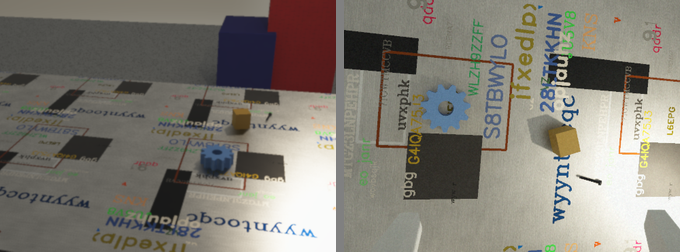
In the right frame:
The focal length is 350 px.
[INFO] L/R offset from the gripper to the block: right 29 millimetres
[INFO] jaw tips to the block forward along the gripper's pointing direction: 182 millimetres
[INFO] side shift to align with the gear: left 79 millimetres
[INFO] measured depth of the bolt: 376 millimetres
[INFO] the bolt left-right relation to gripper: right
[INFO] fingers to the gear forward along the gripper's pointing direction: 179 millimetres
